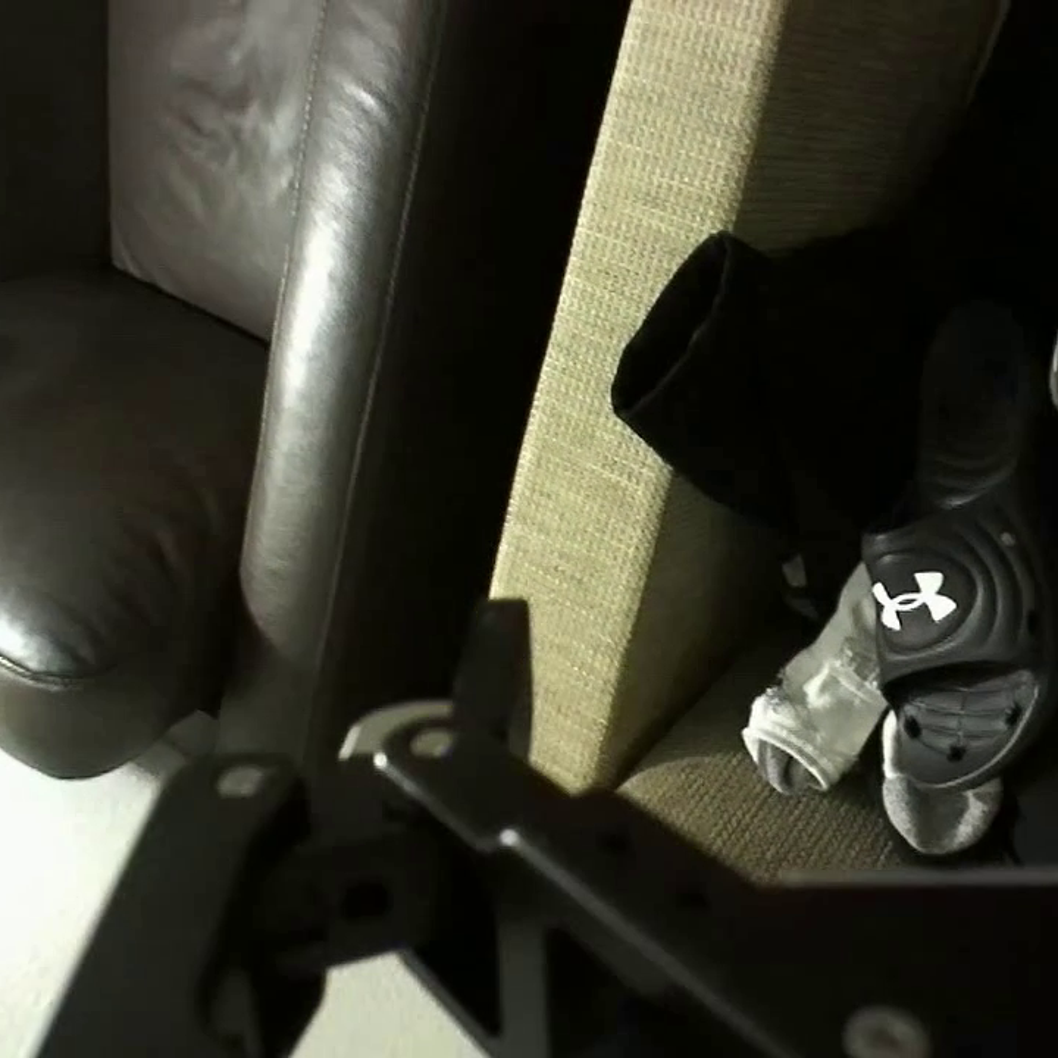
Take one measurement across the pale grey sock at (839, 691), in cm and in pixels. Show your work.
Physical size ≈ 6.6 cm
Opposite edges: (794, 657), (879, 722)
Size in pixels = √((879 − 794)² + (722 − 657)²) = 107 px
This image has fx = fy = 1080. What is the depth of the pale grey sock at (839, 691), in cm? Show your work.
Depth = focal length × physical size ÷ size in pixels = 1080 × 6.6 ÷ 107 = 66.6 cm
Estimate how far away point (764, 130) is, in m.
0.566
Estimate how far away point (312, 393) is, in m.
0.767
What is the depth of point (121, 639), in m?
0.806
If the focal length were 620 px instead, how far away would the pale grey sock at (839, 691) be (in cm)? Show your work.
Depth = focal length × physical size ÷ size in pixels = 620 × 6.6 ÷ 107 = 38.2 cm
